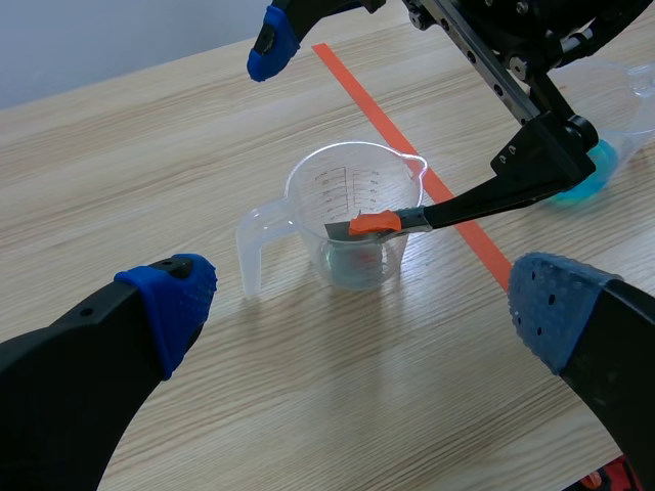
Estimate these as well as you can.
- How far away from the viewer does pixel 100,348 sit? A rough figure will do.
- 3 in.
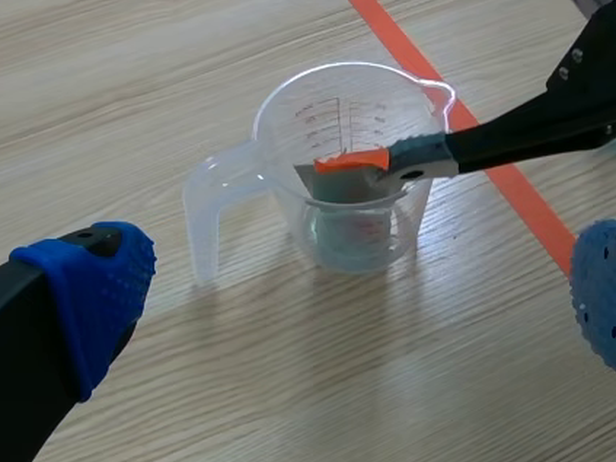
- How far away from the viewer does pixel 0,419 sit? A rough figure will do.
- 3 in.
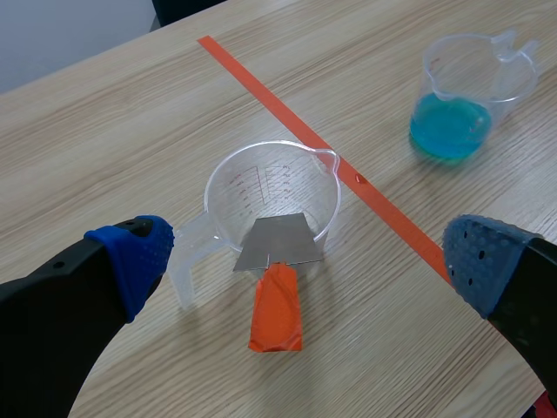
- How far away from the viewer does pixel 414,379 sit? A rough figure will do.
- 10 in.
